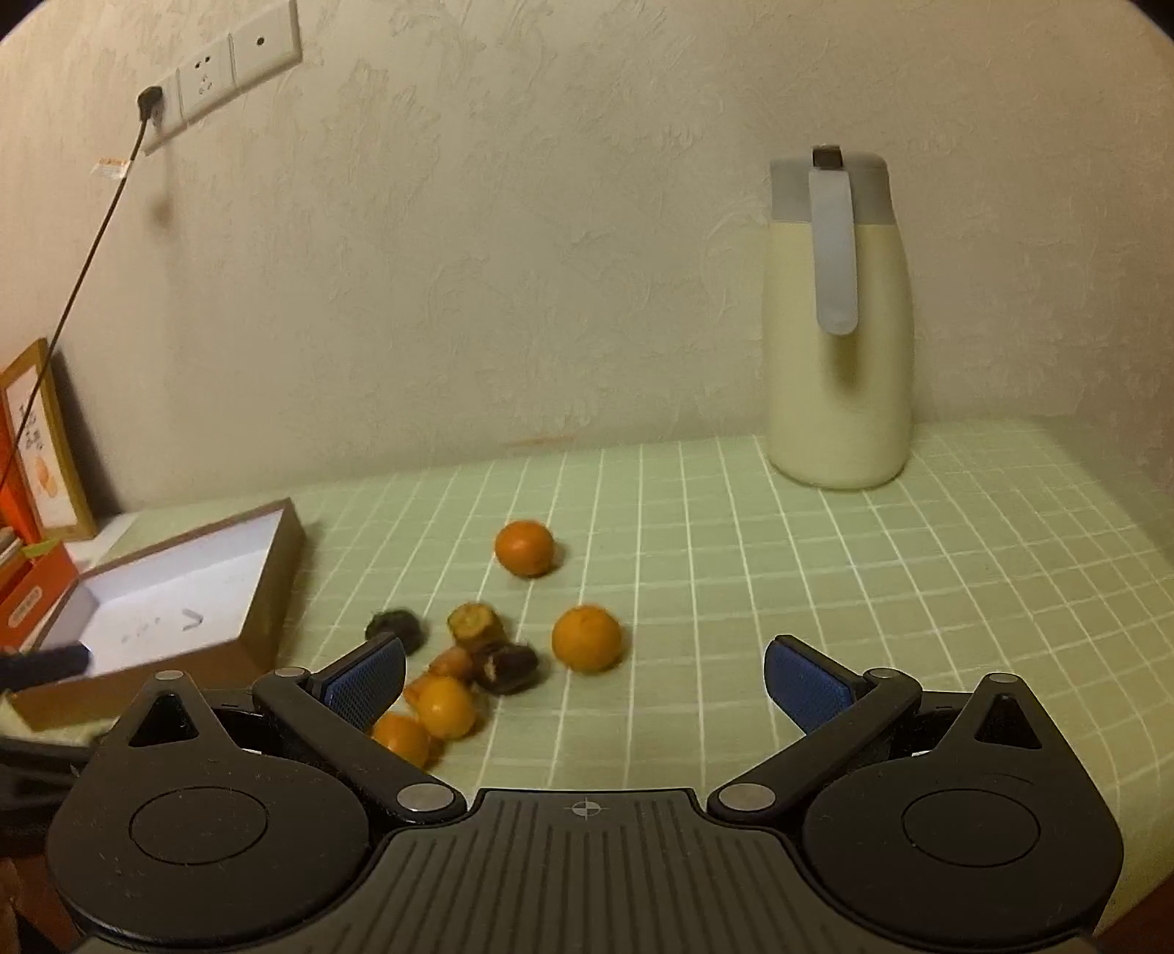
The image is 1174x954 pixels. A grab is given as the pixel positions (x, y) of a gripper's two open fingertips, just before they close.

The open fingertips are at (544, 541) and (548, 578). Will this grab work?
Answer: Yes

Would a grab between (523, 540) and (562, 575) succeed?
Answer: Yes

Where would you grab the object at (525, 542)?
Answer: [[470, 569], [586, 553]]

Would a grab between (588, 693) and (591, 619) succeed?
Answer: Yes

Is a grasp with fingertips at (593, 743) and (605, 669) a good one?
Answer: No

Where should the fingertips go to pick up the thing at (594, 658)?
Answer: [[545, 624], [655, 667]]

